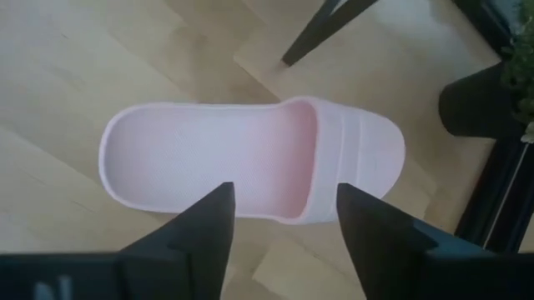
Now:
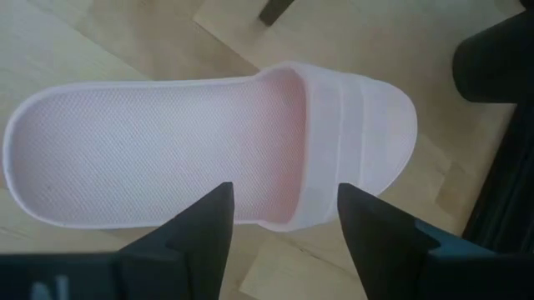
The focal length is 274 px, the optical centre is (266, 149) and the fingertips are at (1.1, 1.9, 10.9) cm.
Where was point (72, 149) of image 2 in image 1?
[146, 151]
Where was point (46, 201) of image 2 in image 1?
[126, 188]
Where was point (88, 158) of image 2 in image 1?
[156, 158]
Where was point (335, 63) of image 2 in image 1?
[341, 98]
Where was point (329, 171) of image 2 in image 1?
[332, 179]
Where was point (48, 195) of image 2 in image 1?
[129, 183]
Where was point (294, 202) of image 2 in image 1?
[304, 201]
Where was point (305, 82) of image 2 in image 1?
[316, 111]
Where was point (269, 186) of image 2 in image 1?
[284, 188]
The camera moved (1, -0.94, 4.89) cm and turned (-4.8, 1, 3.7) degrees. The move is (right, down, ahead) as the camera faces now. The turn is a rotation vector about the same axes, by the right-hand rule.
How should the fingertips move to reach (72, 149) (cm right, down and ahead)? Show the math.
Same point in image 1: (146, 151)
Lens distortion: small
Without the rotation = (146, 151) rotated by (4.8, -1, -3.7) degrees = (140, 136)
Shift in x = 140 - 72 = 68 px
Pixels from centre = 140 - 266 = -126 px
Depth = (focal length · move right - pixels from centre · move ahead) / shift = (274 · 1 - (-126) · 4.89) / 68 = (274 - (-616.14)) / 68 = 890.14 / 68 = 13.1 cm
Right of the camera = (x - centre x) · depth / focal length = (72 - 266) · 13.1 / 274 = -9.3 cm
Down from the camera = (y - centre y) · depth / focal length = (149 - 149) · 13.1 / 274 = 0.0 cm
From the fingertips = (right, down, depth) - fingertips = (-9.3, 0.0, 13.1) - (1.1, 1.9, 10.9) = (-10.4, -1.9, 2.2) cm
Is that point where the fingertips would close? no
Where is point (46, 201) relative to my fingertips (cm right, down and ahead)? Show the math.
Same point in image 1: (126, 188)
Lens distortion: small
Without the rotation = (126, 188) rotated by (4.8, -1, -3.7) degrees = (123, 174)
Shift in x = 123 - 46 = 77 px
Pixels from centre = 123 - 266 = -143 px
Depth = (focal length · move right - pixels from centre · move ahead) / shift = (274 · 1 - (-143) · 4.89) / 77 = (274 - (-699.27)) / 77 = 973.27 / 77 = 12.6 cm
Right of the camera ≈ -10.3 cm
Down from the camera ≈ 2.4 cm
From the fingertips = (right, down, depth) - fingertips = (-10.3, 2.4, 12.6) - (1.1, 1.9, 10.9) = (-11.4, 0.5, 1.7) cm
Is that point where the fingertips would close? no
